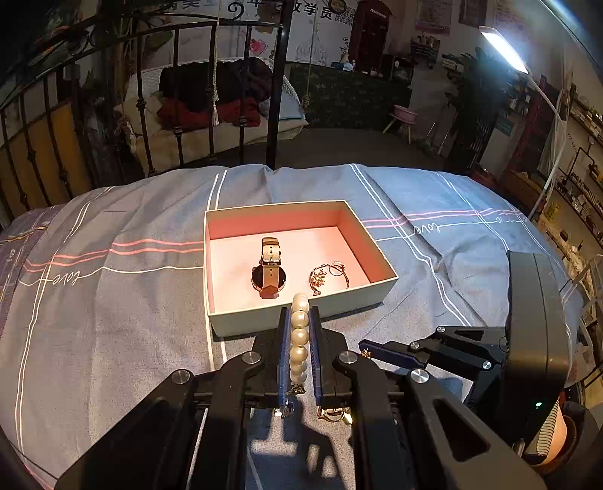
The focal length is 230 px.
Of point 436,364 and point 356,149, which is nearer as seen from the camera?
point 436,364

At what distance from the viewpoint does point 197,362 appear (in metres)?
0.19

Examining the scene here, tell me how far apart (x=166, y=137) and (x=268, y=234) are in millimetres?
1085

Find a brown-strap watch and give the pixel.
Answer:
(269, 271)

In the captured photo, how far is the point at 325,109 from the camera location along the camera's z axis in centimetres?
211.1

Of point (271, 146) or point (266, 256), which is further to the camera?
point (271, 146)

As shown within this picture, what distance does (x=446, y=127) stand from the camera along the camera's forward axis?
2130 mm

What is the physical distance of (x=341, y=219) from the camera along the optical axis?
0.35m

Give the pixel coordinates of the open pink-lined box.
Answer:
(251, 319)

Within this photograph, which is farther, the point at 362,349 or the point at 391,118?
the point at 391,118

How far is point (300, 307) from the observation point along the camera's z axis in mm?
129

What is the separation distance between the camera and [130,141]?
85.0cm

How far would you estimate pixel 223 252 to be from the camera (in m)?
0.29

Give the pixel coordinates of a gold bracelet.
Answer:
(328, 275)

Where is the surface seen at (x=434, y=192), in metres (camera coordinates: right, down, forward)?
(0.332, -0.154, 0.493)

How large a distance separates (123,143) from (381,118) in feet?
9.15

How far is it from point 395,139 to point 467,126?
973mm

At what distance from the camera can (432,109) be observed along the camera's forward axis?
2.22m

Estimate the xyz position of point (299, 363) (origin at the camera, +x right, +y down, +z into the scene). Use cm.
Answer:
(-0.1, 5.7, 11.2)

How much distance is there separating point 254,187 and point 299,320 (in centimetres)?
32.8

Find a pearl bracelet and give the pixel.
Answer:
(299, 335)
